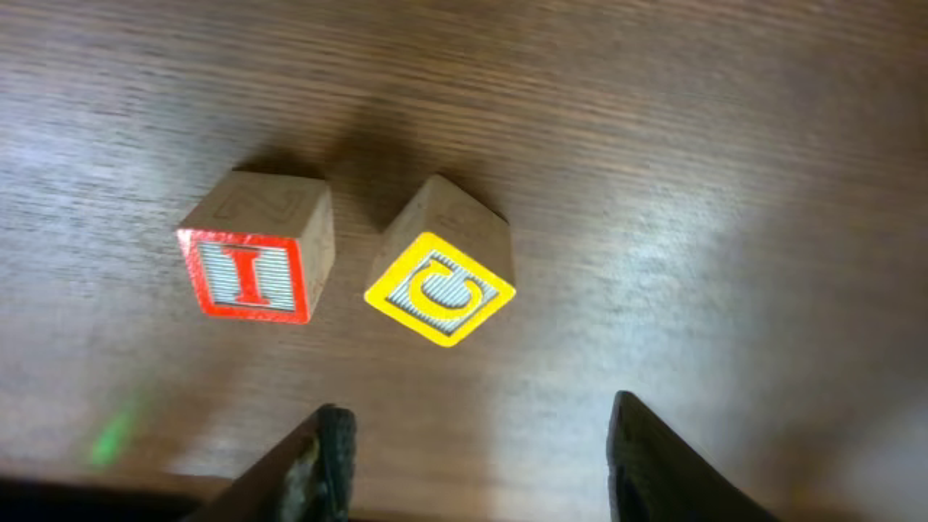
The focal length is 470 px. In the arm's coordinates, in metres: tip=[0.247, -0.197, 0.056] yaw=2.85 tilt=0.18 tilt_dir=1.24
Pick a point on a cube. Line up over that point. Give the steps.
Cube: at (442, 273)
Going straight down, the gripper lands at: (463, 307)
Offset right in the picture ≈ -0.005 m
Offset up in the picture ≈ 0.011 m
Picture right, in the arm's axes = (cos(yaw), sin(yaw)) = (cos(2.85), sin(2.85)) = (-0.958, 0.287)
Picture up, in the arm's axes = (-sin(yaw), cos(yaw)) = (-0.287, -0.958)
Move = offset right * picture right + offset up * picture up = -0.005 * (-0.958, 0.287) + 0.011 * (-0.287, -0.958) = (0.002, -0.012) m
Target = tip + move = (0.247, -0.197) + (0.002, -0.012) = (0.249, -0.209) m
Length of the move = sqrt(0.002^2 + (-0.012)^2) = 0.012 m
Already lined up (within 0.02 m)? 0.012 < 0.02, so yes
